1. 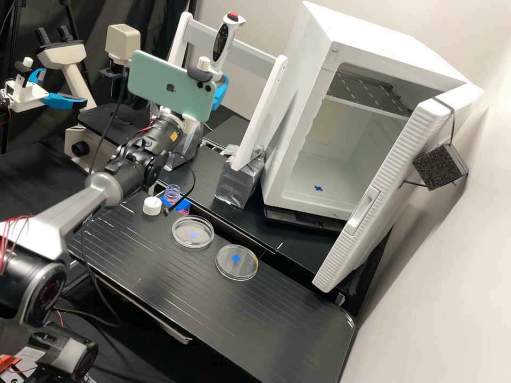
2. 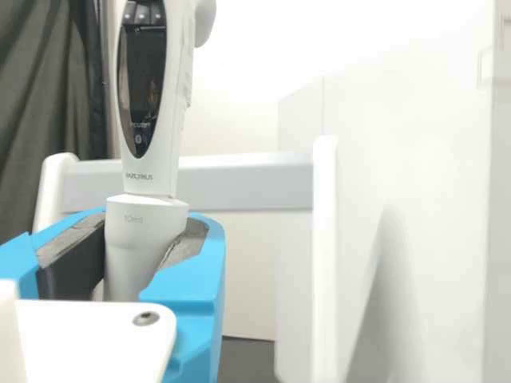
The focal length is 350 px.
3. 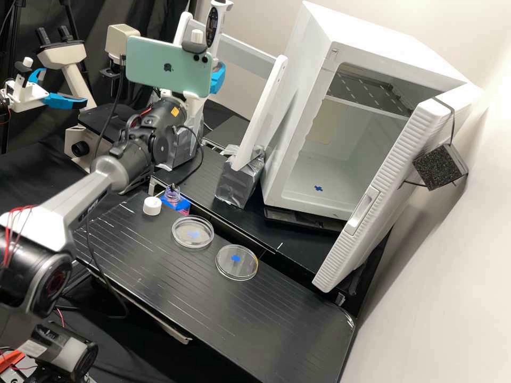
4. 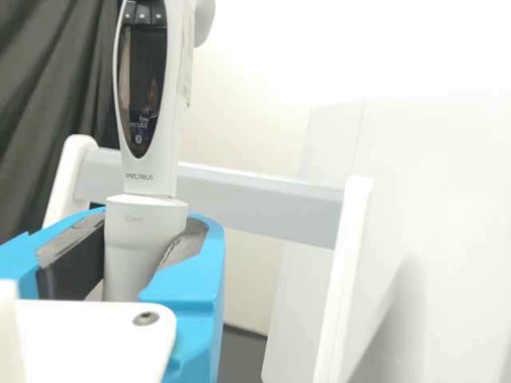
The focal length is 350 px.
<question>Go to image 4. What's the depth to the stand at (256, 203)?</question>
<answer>Maybe 0.294 m.</answer>
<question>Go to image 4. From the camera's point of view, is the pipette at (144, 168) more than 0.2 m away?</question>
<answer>no</answer>
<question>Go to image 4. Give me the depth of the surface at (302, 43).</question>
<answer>Roughly 0.960 m.</answer>
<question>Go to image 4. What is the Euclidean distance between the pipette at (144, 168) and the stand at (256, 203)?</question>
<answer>Looks like 0.185 m.</answer>
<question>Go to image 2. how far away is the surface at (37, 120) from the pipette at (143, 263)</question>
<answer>About 1.223 m, straight-line.</answer>
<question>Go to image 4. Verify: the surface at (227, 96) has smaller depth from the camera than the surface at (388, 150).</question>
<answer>no</answer>
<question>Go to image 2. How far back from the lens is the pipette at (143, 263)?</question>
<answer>Roughly 0.112 m.</answer>
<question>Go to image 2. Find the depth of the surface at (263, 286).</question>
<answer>Somewhere near 1.075 m.</answer>
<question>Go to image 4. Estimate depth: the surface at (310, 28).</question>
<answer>Its depth is about 0.950 m.</answer>
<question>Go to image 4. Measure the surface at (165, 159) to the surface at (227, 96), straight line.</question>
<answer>About 0.966 m, straight-line.</answer>
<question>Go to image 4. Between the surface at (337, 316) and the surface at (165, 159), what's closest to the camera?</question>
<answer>The surface at (165, 159).</answer>
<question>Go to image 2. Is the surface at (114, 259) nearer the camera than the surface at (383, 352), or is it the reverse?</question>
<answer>The surface at (114, 259) is closer to the camera.</answer>
